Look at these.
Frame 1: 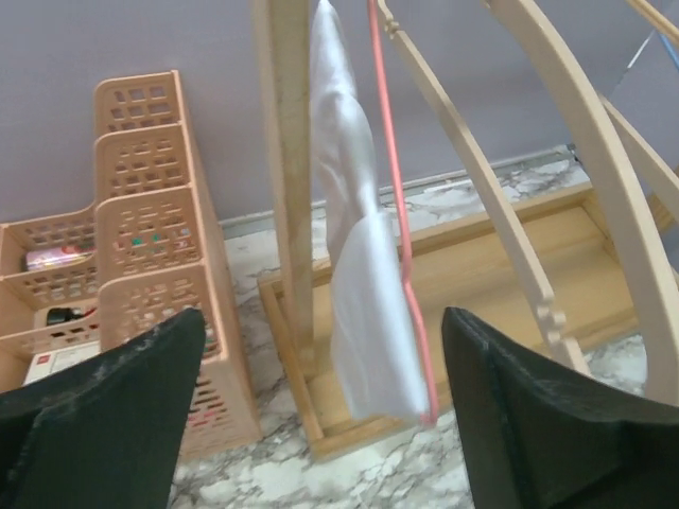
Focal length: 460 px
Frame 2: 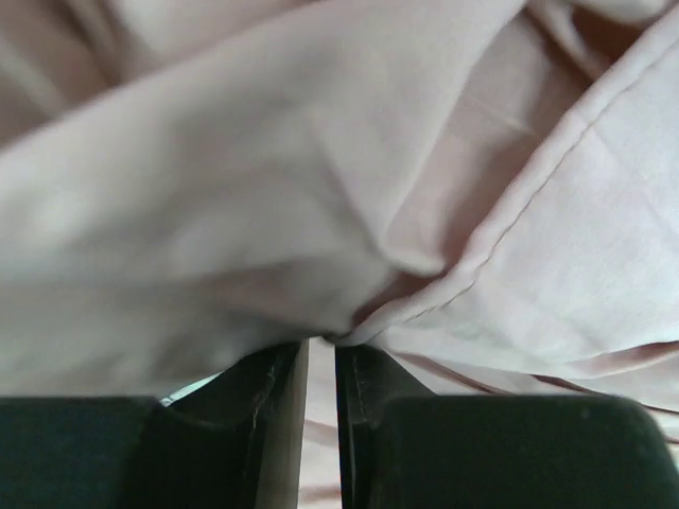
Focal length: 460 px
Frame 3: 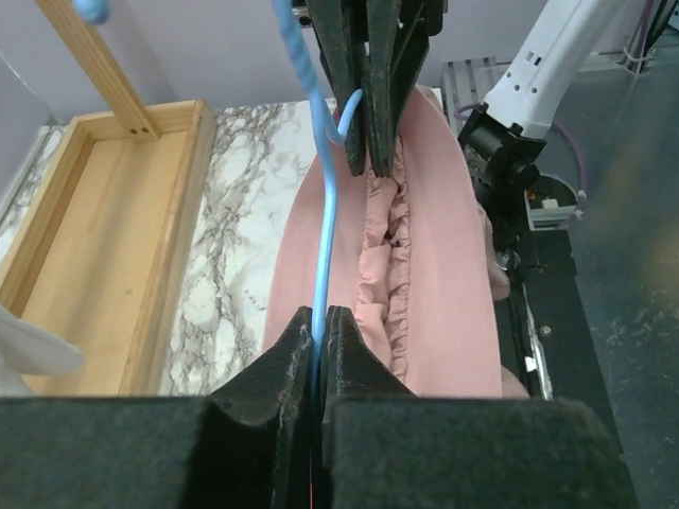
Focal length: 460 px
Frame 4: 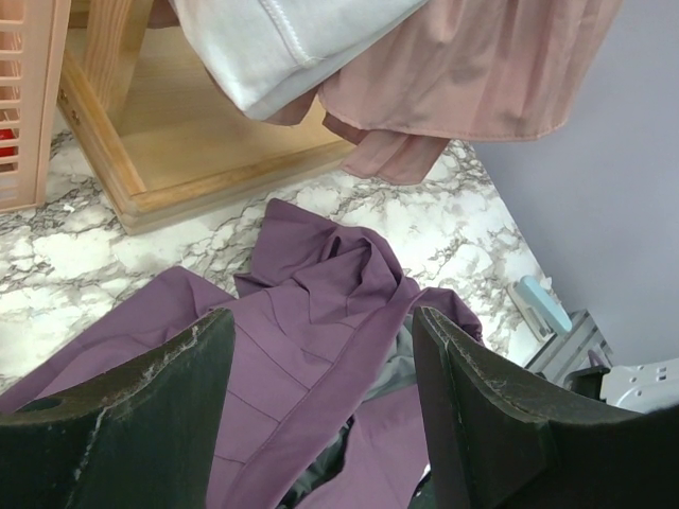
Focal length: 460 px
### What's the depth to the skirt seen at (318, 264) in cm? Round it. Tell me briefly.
Depth: 48 cm.

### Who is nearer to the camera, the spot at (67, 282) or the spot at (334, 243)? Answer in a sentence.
The spot at (67, 282) is nearer the lens.

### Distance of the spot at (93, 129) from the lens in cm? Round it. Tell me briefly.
39 cm from the camera.

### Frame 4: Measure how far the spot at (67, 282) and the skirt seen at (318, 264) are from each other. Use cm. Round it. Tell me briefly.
Looks like 23 cm.

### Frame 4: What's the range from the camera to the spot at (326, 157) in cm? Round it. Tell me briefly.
Somewhere near 53 cm.

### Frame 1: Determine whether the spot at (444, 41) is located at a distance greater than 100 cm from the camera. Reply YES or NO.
NO.

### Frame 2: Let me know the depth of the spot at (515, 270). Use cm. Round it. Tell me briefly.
Roughly 12 cm from the viewpoint.

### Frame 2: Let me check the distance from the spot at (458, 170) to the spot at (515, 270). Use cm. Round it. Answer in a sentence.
That's roughly 3 cm.

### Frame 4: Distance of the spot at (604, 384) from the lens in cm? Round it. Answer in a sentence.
The spot at (604, 384) sits about 50 cm away.

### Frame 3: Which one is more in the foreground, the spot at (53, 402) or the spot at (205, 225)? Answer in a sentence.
I'd say the spot at (53, 402).

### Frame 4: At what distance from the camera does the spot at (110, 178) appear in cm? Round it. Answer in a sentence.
The depth is 40 cm.

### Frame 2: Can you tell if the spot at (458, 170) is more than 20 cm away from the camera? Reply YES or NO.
NO.

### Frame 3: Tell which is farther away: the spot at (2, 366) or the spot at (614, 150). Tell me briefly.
Looks like the spot at (614, 150).

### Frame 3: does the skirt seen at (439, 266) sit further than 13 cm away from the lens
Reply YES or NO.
YES.

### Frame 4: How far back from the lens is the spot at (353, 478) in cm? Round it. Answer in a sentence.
I'd say 40 cm.

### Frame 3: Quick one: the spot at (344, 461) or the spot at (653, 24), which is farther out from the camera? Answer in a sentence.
That would be the spot at (653, 24).

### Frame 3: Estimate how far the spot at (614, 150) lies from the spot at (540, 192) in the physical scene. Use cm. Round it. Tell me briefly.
Close to 13 cm.

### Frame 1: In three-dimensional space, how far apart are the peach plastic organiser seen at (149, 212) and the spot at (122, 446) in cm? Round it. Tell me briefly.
About 35 cm, straight-line.

